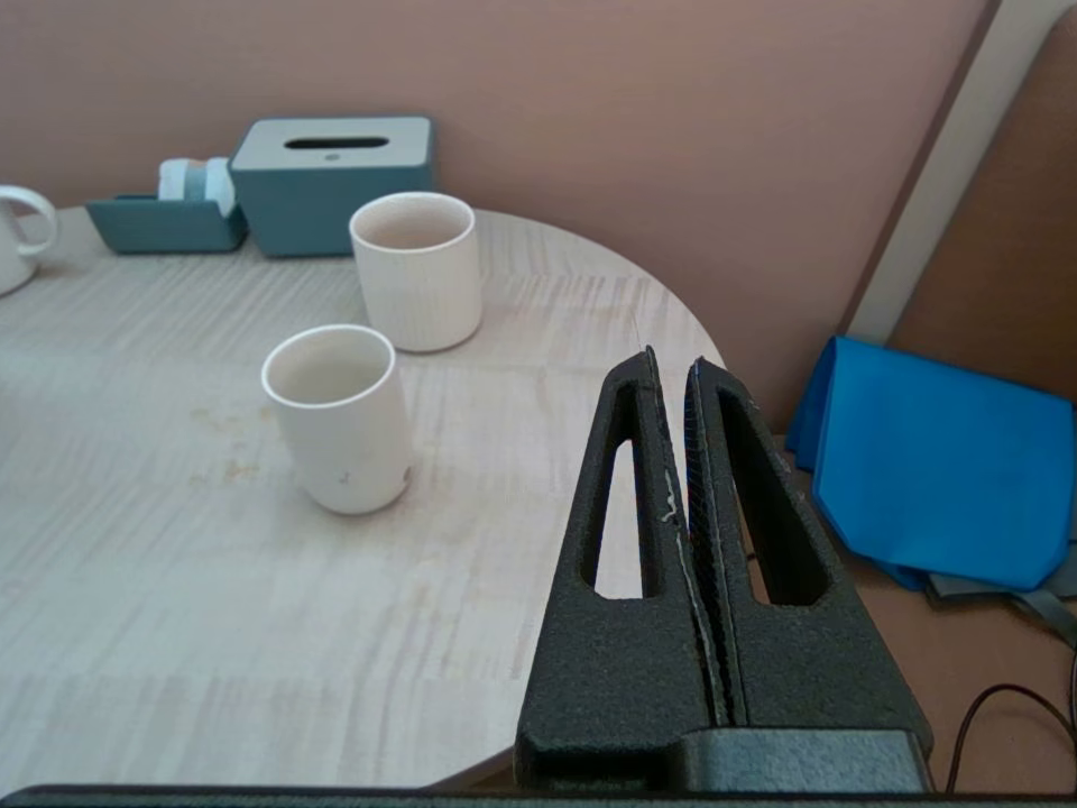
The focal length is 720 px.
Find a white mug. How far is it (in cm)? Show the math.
Location: (329, 372)
Opposite edges: (313, 327), (380, 506)
Size in the image = sqrt((380 - 313)^2 + (506 - 327)^2) = 191 px
Physical size ≈ 11.4 cm
Depth = focal length * physical size / size in the image = 720 * 11.4 / 191 = 43.0 cm
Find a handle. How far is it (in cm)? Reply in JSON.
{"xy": [5, 192], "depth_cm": 56.8}
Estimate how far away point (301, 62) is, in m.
0.656
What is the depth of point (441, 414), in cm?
51.8
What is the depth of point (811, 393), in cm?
85.2
